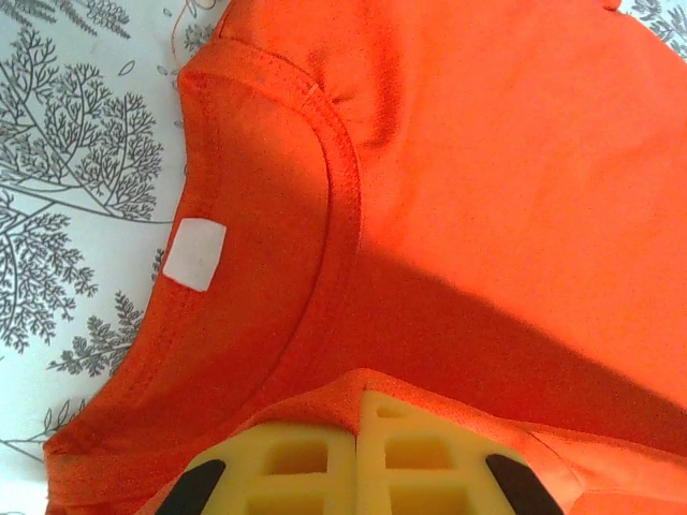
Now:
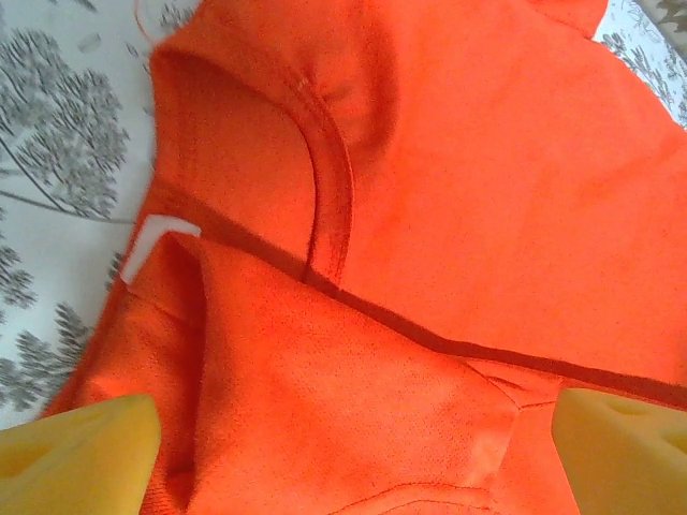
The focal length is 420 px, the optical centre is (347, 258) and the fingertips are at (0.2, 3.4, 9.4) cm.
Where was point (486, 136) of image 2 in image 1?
[494, 124]
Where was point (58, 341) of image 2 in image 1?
[118, 322]
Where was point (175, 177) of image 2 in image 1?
[204, 183]
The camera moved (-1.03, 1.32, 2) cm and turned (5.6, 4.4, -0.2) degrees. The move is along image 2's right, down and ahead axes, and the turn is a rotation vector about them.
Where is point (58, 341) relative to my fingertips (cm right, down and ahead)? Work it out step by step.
Same point in image 1: (118, 322)
Lens distortion: small
Without the rotation = (118, 322) rotated by (-5.6, -4.4, 0.2) degrees = (69, 368)
Shift in y = 368 - 341 = 27 px
Pixels from centre = 368 - 258 = 110 px
Depth = (focal length * move down - pixels from centre * move ahead) / shift = (420 * 1.32 - 110 * 2) / 27 = (554.4 - 220) / 27 = 334.4 / 27 = 12.4 cm
Right of the camera ~ -8.7 cm
Down from the camera ~ 2.5 cm
Offset = (right, down, depth) - fingertips = (-8.7, 2.5, 12.4) - (0.2, 3.4, 9.4) = (-8.9, -0.9, 3.0) cm
Is that point where the fingertips would close? no
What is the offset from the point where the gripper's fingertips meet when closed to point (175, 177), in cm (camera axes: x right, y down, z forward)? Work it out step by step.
Same point in image 1: (204, 183)
Lens distortion: small
Without the rotation = (204, 183) rotated by (-5.6, -4.4, 0.2) degrees = (169, 223)
Shift in y = 223 - 177 = 46 px
Pixels from centre = 223 - 258 = -35 px
Depth = (focal length * move down - pixels from centre * move ahead) / shift = (420 * 1.32 - (-35) * 2) / 46 = (554.4 - (-70)) / 46 = 624.4 / 46 = 13.6 cm
Right of the camera = (x - centre x) * depth / focal length = (175 - 347) * 13.6 / 420 = -5.6 cm
Down from the camera = (y - centre y) * depth / focal length = (177 - 258) * 13.6 / 420 = -2.6 cm
Offset = (right, down, depth) - fingertips = (-5.6, -2.6, 13.6) - (0.2, 3.4, 9.4) = (-5.8, -6.0, 4.2) cm
Is that point where the fingertips would close? no
